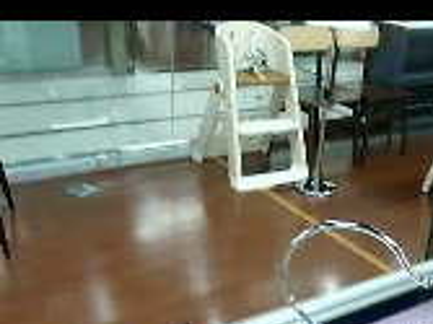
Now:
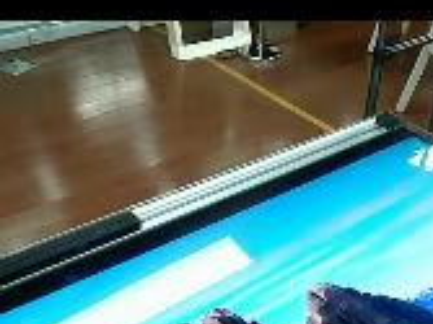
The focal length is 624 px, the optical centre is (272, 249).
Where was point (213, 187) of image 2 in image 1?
out of view
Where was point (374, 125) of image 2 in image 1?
out of view
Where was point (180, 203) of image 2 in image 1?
out of view
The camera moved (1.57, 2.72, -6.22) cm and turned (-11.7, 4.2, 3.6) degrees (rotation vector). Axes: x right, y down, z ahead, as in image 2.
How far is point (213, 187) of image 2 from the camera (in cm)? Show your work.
Match in image 1: out of view, so can't triangulate
Estimated depth ≈ 113.5 cm
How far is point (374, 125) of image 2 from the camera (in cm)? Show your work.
Match in image 1: out of view, so can't triangulate
Estimated depth ≈ 139.7 cm
